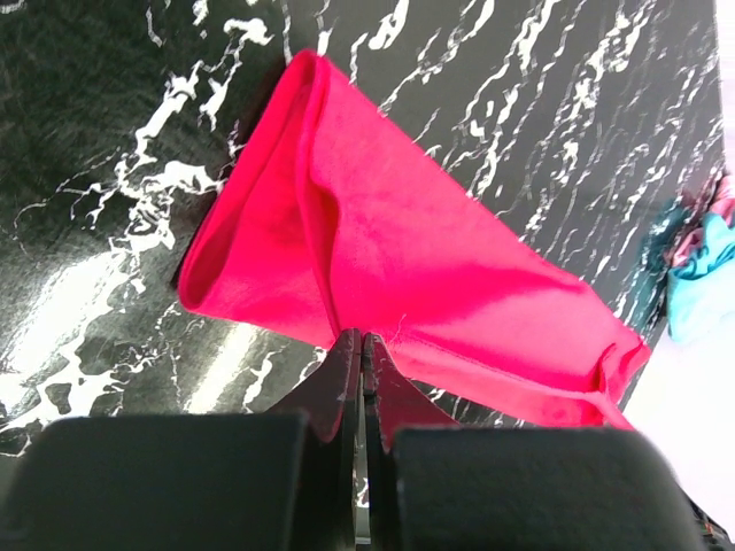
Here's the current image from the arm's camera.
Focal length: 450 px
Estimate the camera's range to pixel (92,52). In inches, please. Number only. 7.0
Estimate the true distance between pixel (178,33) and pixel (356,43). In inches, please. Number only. 3.9
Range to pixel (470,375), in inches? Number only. 15.6
